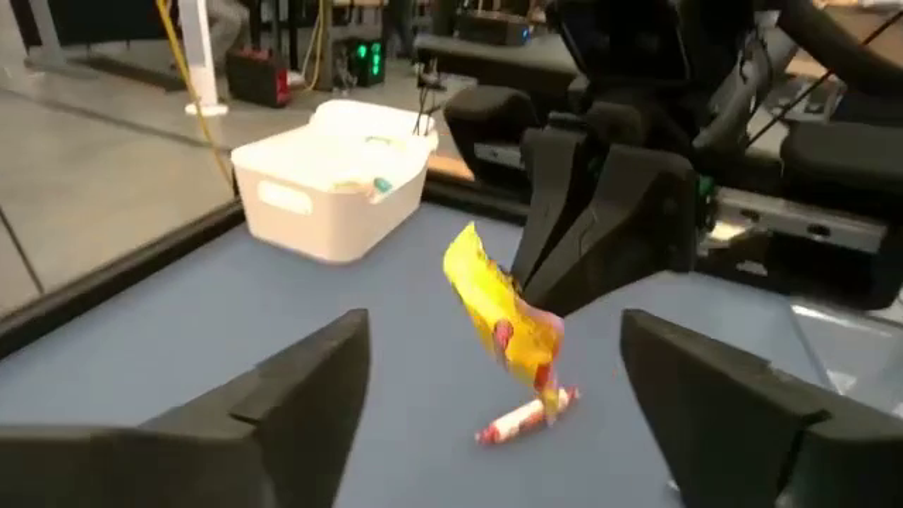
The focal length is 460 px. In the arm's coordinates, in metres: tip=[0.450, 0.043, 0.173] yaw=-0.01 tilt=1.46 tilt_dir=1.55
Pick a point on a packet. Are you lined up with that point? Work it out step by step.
Packet: pixel (504, 323)
Spot straight below the gripper: below the picture
Offset right in the picture ≈ 0.007 m
Offset up in the picture ≈ 0.027 m
Picture right, in the arm's axes = (cos(yaw), sin(yaw)) = (cos(-0.01), sin(-0.01)) = (1.000, -0.010)
Picture up, in the arm's axes = (-sin(yaw), cos(yaw)) = (0.010, 1.000)
Move = offset right × picture right + offset up × picture up = 0.007 × (1.000, -0.010) + 0.027 × (0.010, 1.000) = (0.007, 0.027) m
New position = tip + move = (0.450, 0.043) + (0.007, 0.027) = (0.457, 0.070) m
Distance to move = √(0.007² + 0.027²) = 0.028 m
Lined up (within 0.02 m)? 0.028 ≥ 0.02, so no
